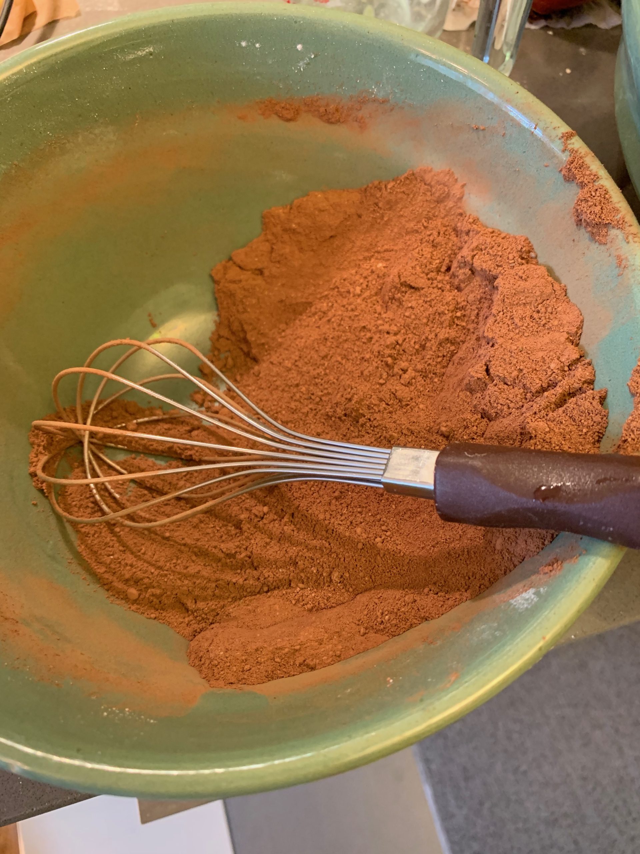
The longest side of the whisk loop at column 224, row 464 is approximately 0.13 m.
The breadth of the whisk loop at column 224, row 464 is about 0.06 m.
